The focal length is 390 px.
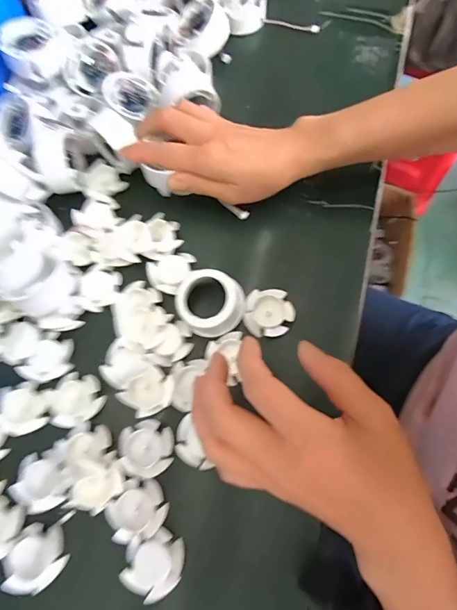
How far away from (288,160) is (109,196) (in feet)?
0.58

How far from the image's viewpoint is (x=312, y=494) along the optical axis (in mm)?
197

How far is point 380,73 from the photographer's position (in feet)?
1.31

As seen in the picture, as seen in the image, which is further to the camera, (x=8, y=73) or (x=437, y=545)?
(x=8, y=73)

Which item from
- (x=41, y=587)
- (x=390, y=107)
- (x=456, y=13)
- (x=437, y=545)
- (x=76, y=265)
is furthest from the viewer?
(x=456, y=13)

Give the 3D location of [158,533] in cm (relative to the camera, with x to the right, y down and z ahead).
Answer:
(-5.0, 16.3, 27.6)

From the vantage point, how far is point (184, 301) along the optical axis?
310mm

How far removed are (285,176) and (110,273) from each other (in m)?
0.17

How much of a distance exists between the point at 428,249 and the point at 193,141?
3.226 feet

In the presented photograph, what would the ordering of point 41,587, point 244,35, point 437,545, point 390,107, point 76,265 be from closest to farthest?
point 437,545, point 41,587, point 390,107, point 76,265, point 244,35

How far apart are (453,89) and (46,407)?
1.317 feet

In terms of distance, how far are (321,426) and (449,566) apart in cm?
9.8

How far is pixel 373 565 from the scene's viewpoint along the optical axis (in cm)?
20.7

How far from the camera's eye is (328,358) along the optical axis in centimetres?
23.2

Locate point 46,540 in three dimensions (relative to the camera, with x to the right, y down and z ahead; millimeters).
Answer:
(-132, 171, 283)

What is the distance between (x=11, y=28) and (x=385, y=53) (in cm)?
37.6

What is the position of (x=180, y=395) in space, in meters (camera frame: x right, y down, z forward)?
(-0.038, 0.072, 0.306)

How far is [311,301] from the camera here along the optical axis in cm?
44.8

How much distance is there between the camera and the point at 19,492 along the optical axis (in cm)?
29.2

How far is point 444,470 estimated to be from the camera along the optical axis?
0.802 ft

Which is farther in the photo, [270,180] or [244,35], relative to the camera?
[244,35]

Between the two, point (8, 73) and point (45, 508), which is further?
point (8, 73)

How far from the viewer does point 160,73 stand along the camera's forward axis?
1.289ft
